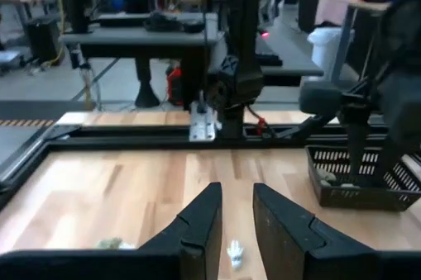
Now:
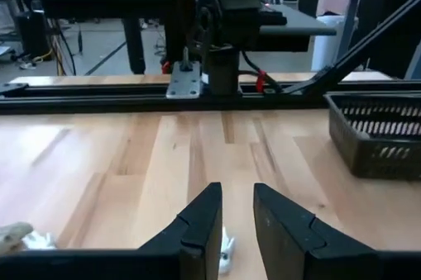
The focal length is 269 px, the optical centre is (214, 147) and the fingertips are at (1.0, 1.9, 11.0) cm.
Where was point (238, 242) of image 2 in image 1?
[246, 251]
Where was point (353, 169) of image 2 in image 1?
[320, 201]
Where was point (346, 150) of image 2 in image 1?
[316, 188]
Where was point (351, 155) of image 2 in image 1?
[318, 192]
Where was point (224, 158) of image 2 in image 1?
[234, 192]
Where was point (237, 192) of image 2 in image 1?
[244, 218]
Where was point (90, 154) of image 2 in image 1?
[141, 186]
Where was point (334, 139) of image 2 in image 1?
[310, 177]
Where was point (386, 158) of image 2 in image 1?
[341, 195]
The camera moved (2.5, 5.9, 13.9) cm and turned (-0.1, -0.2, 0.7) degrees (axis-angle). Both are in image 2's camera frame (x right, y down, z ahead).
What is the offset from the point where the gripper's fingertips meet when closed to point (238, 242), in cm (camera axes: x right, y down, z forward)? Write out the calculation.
Match in image 1: (246, 251)
Lens distortion: small
With the camera's turn undone = (246, 251) rotated by (0.1, 0.2, -0.7) degrees = (248, 250)
Parallax in x = 248 - 238 = 10 px
Pixels from centre = 248 - 214 = 34 px
Depth = (focal length * move right - pixels from centre * move ahead) / parallax = (269 * 2.5 - 34 * 13.9) / 10 = (672.5 - 472.6) / 10 = 199.9 / 10 = 20.0 cm
Right of the camera = (x - centre x) * depth / focal length = (238 - 214) * 20.0 / 269 = 1.8 cm
Down from the camera = (y - centre y) * depth / focal length = (242 - 147) * 20.0 / 269 = 7.1 cm
From the fingertips = (right, down, depth) - fingertips = (1.8, 7.1, 20.0) - (1.0, 1.9, 11.0) = (0.8, 5.2, 9.0) cm
Between the fingers? no
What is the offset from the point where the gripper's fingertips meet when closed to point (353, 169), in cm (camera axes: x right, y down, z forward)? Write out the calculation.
Match in image 1: (320, 201)
Lens distortion: small
With the camera's turn undone = (320, 201) rotated by (0.1, 0.2, -0.7) degrees = (322, 199)
Parallax in x = 322 - 353 = -31 px
Pixels from centre = 322 - 214 = 108 px
Depth = (focal length * move right - pixels from centre * move ahead) / parallax = (269 * 2.5 - 108 * 13.9) / (-31) = (672.5 - 1501.2) / (-31) = -828.7 / (-31) = 26.7 cm
Right of the camera ≈ 14.0 cm
Down from the camera ≈ 2.2 cm
From the fingertips = (right, down, depth) - fingertips = (14.0, 2.2, 26.7) - (1.0, 1.9, 11.0) = (13.0, 0.3, 15.7) cm
Between the fingers? no
